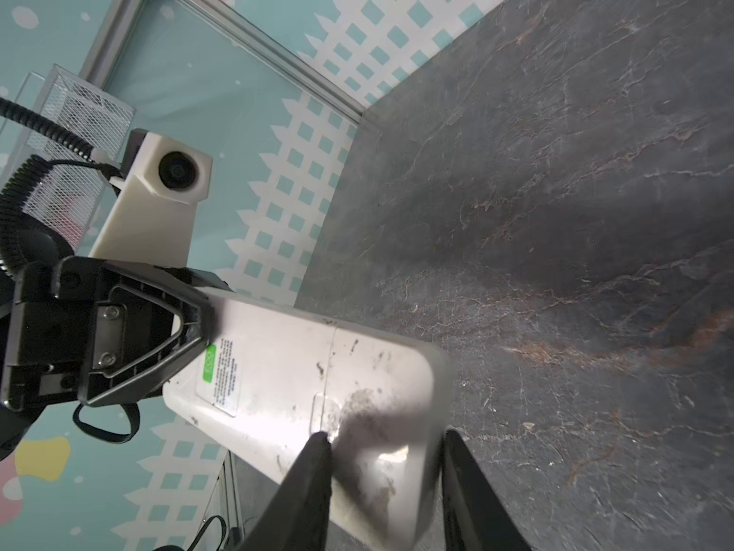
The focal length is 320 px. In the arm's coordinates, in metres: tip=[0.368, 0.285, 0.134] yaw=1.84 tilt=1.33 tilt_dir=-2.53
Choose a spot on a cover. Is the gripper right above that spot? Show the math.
Cover: at (381, 375)
Spot straight below the gripper: (383, 454)
Offset right in the picture ~ 0.014 m
Offset up in the picture ~ 0.015 m
Picture right, in the arm's axes = (cos(yaw), sin(yaw)) = (cos(1.84), sin(1.84)) = (-0.266, 0.964)
Picture up, in the arm's axes = (-sin(yaw), cos(yaw)) = (-0.964, -0.266)
Move = offset right * picture right + offset up * picture up = 0.014 * (-0.266, 0.964) + 0.015 * (-0.964, -0.266) = (-0.018, 0.010) m
New position = tip + move = (0.368, 0.285) + (-0.018, 0.010) = (0.350, 0.295) m
Length of the move = sqrt((-0.018)**2 + 0.010**2) = 0.021 m
Lined up (within 0.02 m)? 0.021 >= 0.02, so no
